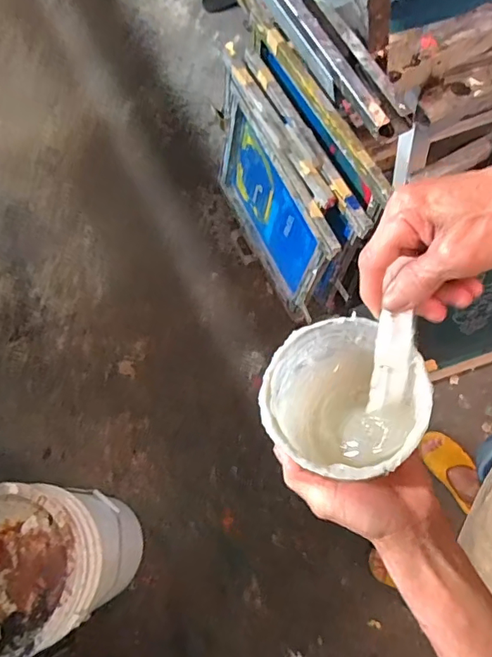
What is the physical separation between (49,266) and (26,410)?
40.6 centimetres

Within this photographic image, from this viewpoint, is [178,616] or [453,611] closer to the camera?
[453,611]

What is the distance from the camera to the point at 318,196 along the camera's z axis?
3.389ft

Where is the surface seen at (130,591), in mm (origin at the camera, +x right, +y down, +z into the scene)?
(-247, 600, 1122)

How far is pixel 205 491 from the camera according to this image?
1.196 m

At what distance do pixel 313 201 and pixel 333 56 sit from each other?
0.492 meters

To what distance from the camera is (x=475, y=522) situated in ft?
1.711

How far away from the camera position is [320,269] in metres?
1.061

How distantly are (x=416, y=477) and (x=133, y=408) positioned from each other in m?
1.050

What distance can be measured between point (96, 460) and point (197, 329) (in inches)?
16.26

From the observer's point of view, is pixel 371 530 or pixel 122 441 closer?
pixel 371 530

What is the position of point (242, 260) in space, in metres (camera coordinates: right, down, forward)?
(0.008, -0.183, 1.377)

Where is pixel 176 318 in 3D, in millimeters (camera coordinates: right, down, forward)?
(-169, -22, 1351)

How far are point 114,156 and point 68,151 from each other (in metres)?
0.142

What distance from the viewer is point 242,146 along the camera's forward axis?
1.299 meters

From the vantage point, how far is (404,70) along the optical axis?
0.605 m

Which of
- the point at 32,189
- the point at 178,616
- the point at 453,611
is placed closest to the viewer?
the point at 453,611

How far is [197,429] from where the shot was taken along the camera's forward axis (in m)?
1.243

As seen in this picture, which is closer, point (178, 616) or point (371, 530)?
point (371, 530)

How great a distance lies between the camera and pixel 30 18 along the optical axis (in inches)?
68.42

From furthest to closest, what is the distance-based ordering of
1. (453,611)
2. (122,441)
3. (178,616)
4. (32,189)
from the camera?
(32,189) → (122,441) → (178,616) → (453,611)

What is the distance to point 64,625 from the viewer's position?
0.886 meters

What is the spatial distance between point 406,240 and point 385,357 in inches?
3.31
